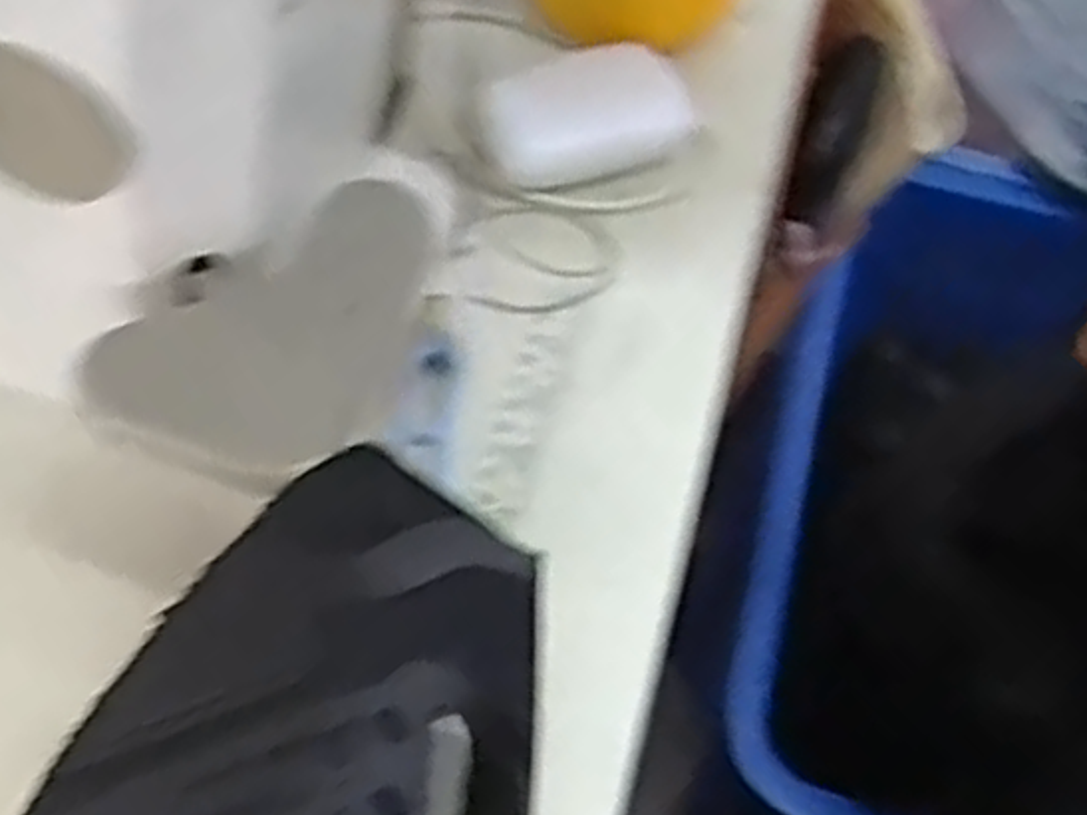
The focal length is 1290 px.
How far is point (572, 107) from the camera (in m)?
0.499
